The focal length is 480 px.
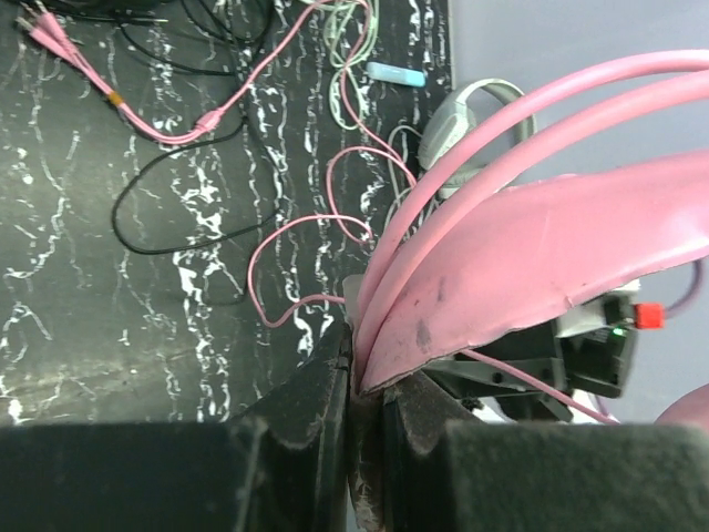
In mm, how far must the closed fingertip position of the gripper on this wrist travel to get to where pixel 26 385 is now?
399

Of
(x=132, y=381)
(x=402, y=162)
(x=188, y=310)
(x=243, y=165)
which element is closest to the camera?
(x=132, y=381)

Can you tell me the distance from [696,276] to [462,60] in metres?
0.541

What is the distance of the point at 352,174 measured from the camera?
0.688m

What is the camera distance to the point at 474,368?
33.4 cm

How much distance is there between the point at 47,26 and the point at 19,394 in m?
0.314

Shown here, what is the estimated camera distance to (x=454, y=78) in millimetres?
867

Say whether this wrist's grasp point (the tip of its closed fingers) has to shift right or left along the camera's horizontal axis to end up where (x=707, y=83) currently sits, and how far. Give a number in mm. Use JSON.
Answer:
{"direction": "right", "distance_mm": 64}

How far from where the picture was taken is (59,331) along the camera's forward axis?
0.433 m

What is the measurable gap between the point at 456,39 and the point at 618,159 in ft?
1.243

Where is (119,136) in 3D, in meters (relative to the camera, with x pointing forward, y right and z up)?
(0.468, -0.226, 0.124)

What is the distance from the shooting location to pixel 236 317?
0.559 metres

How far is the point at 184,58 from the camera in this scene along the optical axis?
51.2 cm

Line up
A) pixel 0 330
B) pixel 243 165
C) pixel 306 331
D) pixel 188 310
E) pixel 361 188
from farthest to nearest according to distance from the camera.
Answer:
1. pixel 361 188
2. pixel 306 331
3. pixel 243 165
4. pixel 188 310
5. pixel 0 330

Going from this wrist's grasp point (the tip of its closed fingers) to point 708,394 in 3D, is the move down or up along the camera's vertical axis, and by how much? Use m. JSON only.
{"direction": "down", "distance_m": 0.032}

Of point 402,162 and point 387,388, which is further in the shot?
point 402,162

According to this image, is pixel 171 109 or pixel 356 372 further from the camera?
pixel 171 109

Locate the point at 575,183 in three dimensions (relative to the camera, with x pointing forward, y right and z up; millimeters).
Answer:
(103, 48, 18)

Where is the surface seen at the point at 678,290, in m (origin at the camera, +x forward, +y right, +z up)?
(0.685, 0.480, -0.037)

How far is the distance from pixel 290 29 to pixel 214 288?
340mm

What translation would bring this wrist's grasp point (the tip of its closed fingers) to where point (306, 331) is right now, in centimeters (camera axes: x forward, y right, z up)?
(48.1, -6.6, -6.7)

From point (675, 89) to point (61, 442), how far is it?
10.9 centimetres

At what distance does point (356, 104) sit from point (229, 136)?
0.718 feet

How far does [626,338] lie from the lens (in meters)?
0.380

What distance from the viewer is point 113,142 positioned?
1.520 ft

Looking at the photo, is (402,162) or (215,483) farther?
(402,162)

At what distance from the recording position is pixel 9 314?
1.337 ft
